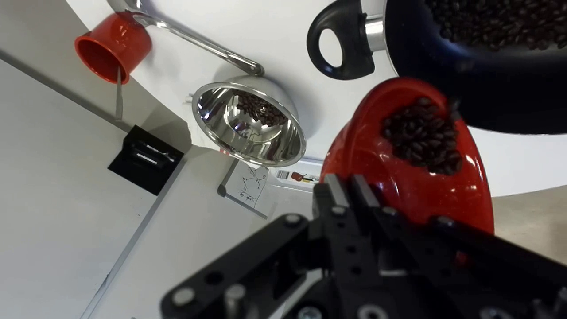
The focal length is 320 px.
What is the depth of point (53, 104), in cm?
118.3
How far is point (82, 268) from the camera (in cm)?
107.1
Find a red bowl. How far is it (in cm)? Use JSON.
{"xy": [426, 194], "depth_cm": 22.1}
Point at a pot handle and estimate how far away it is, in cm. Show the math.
Position in the image: (341, 18)
Opposite edges: (307, 46), (366, 36)
Size in pixels = √((366 − 307)² + (46 − 36)²) = 60 px
Actual size ≈ 5.6 cm
Distance = focal length × actual size / size in pixels = 320 × 5.6 / 60 = 29.9 cm
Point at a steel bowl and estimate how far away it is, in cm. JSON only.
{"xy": [266, 145], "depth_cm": 58.4}
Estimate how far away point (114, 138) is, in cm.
123.6
